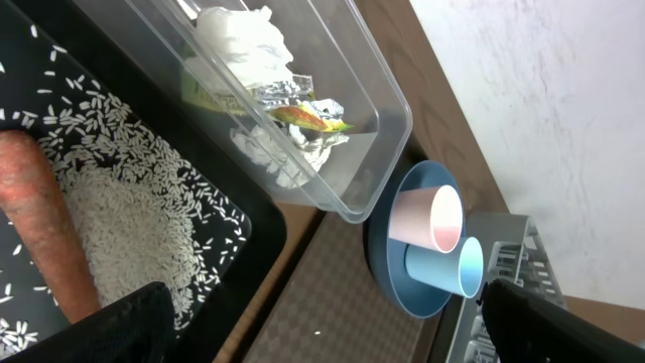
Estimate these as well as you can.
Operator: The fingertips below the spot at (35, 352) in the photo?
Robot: no
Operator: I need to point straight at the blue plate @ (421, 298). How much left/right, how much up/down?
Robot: 13.2 cm right and 26.6 cm down
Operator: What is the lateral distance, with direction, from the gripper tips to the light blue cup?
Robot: 15.3 cm right
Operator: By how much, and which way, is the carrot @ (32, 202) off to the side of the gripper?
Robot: 15.7 cm left
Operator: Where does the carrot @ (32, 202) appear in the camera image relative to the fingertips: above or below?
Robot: above
